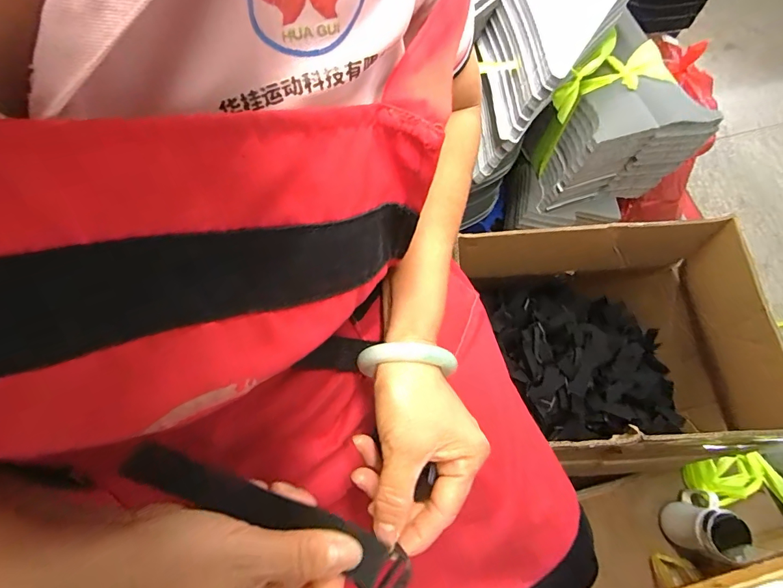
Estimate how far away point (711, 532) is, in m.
0.700
